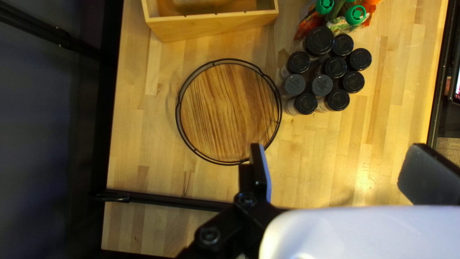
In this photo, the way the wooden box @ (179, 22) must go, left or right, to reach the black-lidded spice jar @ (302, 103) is right.
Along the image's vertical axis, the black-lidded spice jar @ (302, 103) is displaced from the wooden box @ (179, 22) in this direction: down.
